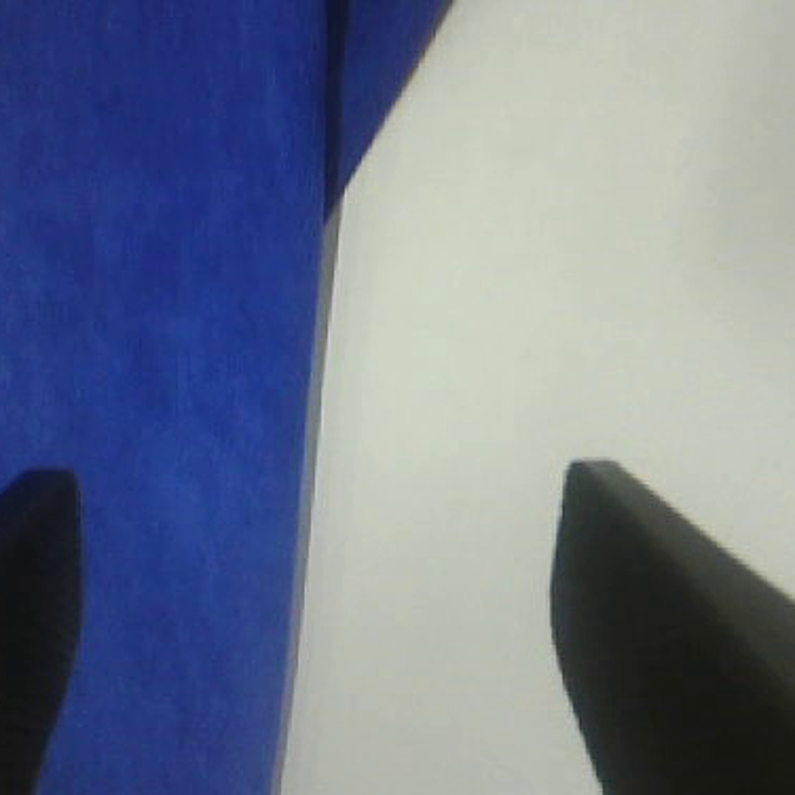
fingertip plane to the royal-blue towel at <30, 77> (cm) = 23.2
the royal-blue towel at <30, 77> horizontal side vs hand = left
